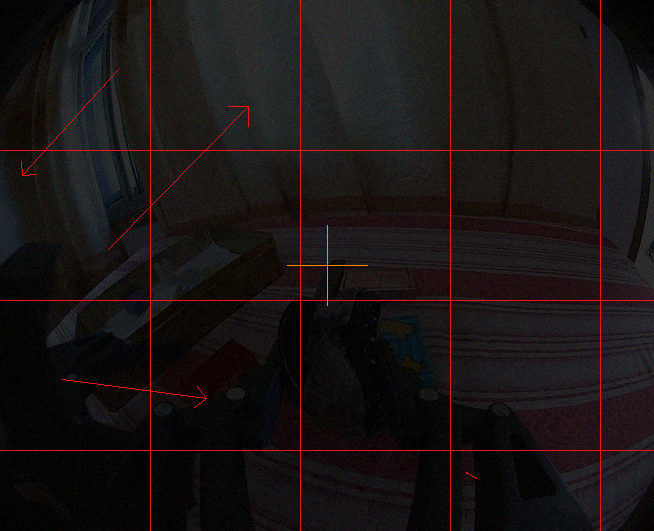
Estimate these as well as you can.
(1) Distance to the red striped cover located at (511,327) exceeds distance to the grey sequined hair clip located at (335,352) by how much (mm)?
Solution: 77
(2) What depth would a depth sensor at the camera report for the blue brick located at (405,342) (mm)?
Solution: 157
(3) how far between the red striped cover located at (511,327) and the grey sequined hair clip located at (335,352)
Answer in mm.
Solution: 177
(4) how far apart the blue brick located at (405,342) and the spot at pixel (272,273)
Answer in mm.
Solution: 195
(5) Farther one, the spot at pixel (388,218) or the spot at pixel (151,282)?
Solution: spot at pixel (388,218)
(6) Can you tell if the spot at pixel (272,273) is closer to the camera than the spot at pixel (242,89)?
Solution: yes
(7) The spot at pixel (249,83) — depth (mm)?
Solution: 366
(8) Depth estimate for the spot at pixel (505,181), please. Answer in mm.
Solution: 328
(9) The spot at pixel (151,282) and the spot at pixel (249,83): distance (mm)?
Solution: 418
